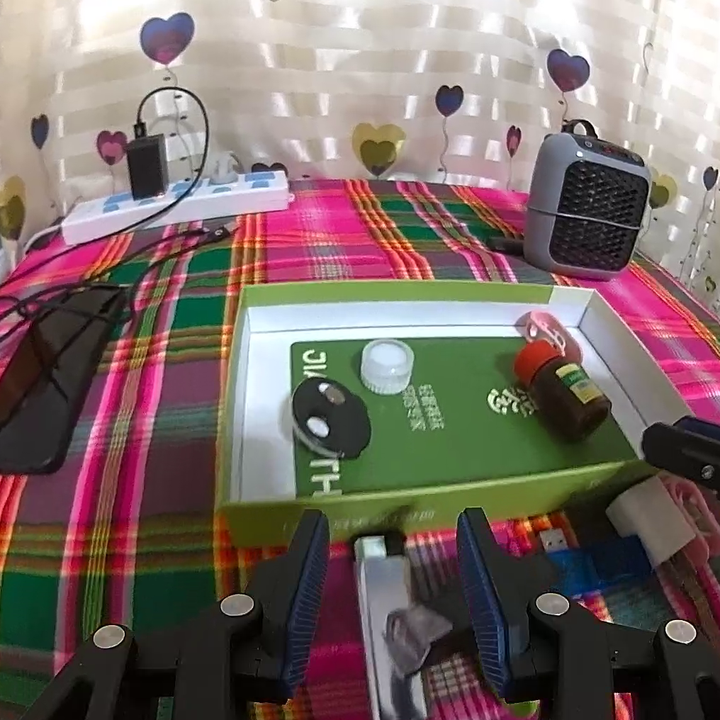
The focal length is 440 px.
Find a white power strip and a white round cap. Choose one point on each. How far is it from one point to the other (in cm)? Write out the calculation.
White power strip: at (266, 190), depth ≈ 39.3 cm
White round cap: at (387, 360), depth ≈ 22.6 cm
Gap across the image ≈ 23.2 cm
Depth gap = 39.3 - 22.6 = 16.7 cm
Straight-line distance = √(gap across the image² + depth gap²) = √(23.2² + 16.7²) = 28.6 cm
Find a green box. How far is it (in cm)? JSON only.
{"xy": [611, 366], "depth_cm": 27.0}
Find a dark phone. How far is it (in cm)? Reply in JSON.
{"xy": [25, 427], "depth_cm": 17.9}
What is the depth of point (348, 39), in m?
0.36
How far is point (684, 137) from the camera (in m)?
0.49
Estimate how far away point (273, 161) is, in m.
0.47
